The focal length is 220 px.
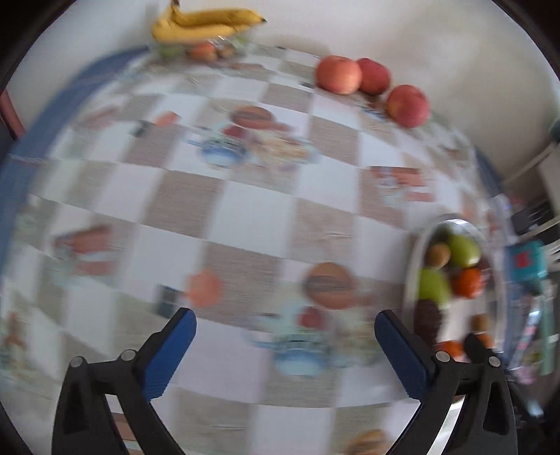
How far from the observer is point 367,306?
7.09 inches

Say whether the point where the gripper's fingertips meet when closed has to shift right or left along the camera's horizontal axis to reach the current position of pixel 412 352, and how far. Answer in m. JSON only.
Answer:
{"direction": "right", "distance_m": 0.053}

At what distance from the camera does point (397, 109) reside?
0.848 feet

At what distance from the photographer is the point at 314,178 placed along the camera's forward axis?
0.684ft

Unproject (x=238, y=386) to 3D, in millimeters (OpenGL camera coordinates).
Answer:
(-35, -109, -139)

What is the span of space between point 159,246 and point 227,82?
245mm

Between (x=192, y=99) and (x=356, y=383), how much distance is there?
1.201 ft

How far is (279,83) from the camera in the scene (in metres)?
0.249

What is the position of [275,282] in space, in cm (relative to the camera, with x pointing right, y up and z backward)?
(-0.6, -2.9, -17.1)

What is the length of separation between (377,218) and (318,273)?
9.2 centimetres

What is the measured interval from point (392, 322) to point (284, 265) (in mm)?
103

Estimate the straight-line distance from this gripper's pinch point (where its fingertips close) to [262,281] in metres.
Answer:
0.042

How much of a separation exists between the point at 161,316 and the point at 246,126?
20.9 cm

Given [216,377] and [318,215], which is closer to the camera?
[216,377]

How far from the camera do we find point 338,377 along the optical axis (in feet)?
0.509

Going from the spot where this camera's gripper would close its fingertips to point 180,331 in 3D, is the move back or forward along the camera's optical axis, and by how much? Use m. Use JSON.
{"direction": "back", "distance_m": 0.043}

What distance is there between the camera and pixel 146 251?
155 millimetres

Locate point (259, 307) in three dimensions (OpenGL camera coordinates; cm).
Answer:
(-1.9, -4.7, -16.2)

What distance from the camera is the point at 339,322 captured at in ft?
0.561

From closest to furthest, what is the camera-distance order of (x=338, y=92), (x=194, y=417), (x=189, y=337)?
(x=189, y=337)
(x=194, y=417)
(x=338, y=92)

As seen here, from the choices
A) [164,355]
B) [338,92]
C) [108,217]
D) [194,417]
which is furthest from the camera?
[338,92]

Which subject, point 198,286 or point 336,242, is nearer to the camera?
point 198,286

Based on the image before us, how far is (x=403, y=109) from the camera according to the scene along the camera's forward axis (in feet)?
0.824

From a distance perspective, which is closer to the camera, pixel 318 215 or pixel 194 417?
pixel 194 417

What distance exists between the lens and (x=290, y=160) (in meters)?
0.209

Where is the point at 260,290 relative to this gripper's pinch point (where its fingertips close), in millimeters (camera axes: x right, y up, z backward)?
(-18, 0, -36)

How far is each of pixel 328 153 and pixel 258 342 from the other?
0.666 ft
